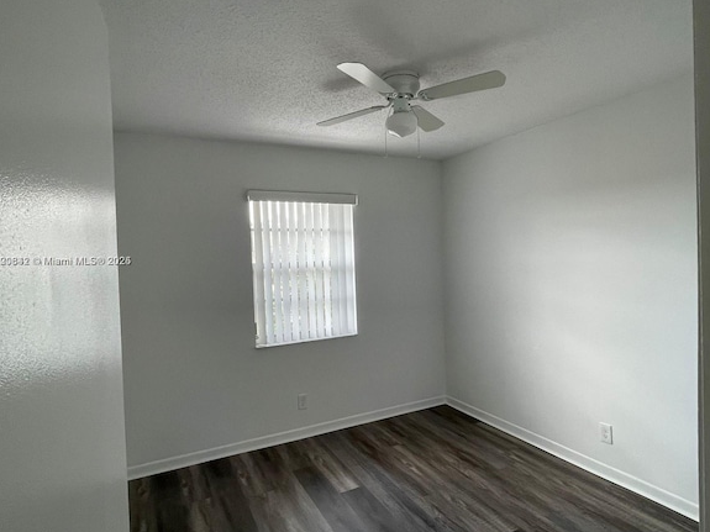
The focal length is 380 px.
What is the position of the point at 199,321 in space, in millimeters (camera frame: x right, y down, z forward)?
(-1200, 430, 3029)

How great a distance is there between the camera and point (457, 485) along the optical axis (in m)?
2.56

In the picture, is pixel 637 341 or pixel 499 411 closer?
pixel 637 341

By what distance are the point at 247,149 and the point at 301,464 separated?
2.50m

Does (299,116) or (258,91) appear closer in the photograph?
(258,91)

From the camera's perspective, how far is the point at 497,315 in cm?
337

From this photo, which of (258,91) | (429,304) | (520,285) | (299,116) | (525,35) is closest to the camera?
(525,35)

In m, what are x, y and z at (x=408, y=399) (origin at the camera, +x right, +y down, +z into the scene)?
(0.53, 1.33, 3.83)

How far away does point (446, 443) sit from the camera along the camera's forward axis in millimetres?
3150

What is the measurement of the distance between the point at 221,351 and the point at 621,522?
2.84 meters

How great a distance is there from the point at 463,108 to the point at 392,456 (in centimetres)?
259

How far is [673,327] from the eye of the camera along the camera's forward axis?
2.18 meters

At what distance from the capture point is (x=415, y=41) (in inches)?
66.9

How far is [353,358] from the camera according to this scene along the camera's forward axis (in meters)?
3.58

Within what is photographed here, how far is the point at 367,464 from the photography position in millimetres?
2885

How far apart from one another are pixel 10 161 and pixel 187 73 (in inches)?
67.8

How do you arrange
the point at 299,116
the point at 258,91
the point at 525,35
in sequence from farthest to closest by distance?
the point at 299,116
the point at 258,91
the point at 525,35

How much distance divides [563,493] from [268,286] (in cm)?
255

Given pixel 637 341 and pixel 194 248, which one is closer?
pixel 637 341

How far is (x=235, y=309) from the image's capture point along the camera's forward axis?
314 cm

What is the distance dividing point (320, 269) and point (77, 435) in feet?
9.02

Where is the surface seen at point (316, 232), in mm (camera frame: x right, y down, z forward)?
(-336, -297, 3433)

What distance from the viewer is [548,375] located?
2920mm
